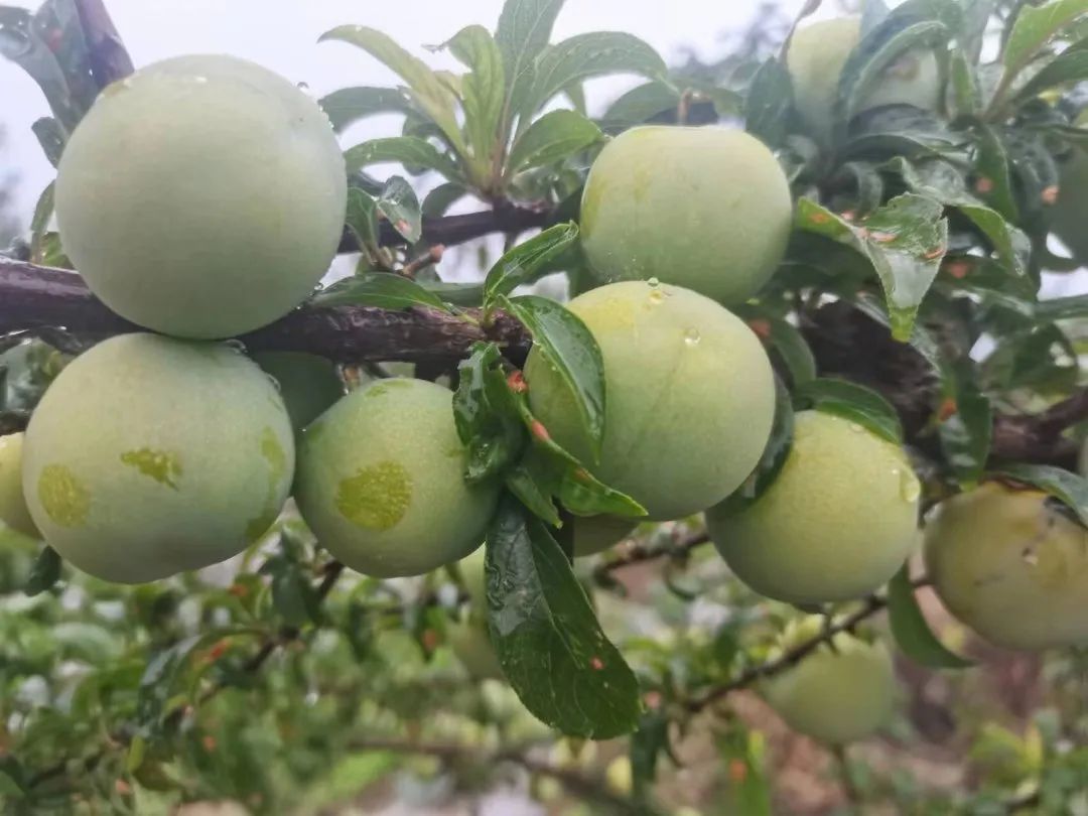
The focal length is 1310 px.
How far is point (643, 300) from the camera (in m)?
0.238
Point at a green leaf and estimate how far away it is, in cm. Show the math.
Location: (553, 634)
Endpoints: (501, 501), (605, 737)
Apparent size = sqrt((605 - 501)^2 + (737 - 501)^2) = 258 px
Real size ≈ 4.7 cm
Depth = focal length * real size / apparent size = 1310 * 4.7 / 258 = 23.9 cm
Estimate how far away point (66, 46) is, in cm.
23.9
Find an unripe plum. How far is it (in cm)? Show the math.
Location: (202, 197)
Endpoints: (58, 223), (344, 171)
Apparent size = sqrt((344 - 58)^2 + (223 - 171)^2) = 291 px
Real size ≈ 4.8 cm
Depth = focal length * real size / apparent size = 1310 * 4.8 / 291 = 21.6 cm
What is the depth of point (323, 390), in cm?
26.3
